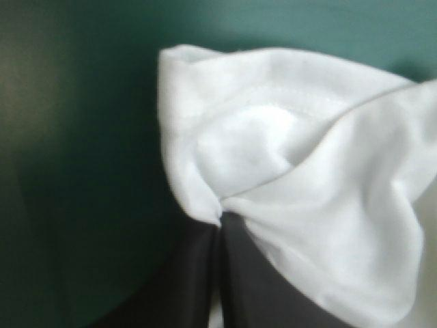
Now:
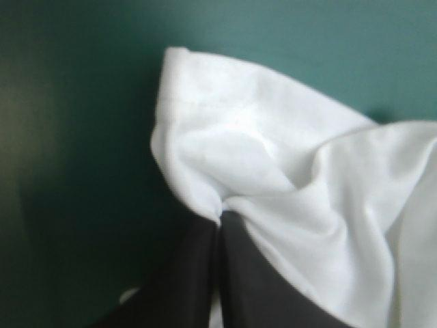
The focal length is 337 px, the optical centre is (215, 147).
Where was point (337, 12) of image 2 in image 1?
out of view
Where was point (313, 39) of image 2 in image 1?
out of view
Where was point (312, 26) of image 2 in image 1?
out of view
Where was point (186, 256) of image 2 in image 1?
on the gripper
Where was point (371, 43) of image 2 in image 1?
out of view
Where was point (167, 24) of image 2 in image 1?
out of view
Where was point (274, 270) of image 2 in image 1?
on the gripper
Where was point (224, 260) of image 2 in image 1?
on the gripper
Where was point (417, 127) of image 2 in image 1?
out of view
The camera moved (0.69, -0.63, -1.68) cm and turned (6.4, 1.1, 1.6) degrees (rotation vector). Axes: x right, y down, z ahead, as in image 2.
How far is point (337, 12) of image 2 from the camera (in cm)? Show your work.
In image 1: out of view, so can't triangulate
Depth ≈ 11.3 cm
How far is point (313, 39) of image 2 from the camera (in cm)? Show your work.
In image 1: out of view, so can't triangulate
Depth ≈ 11.4 cm
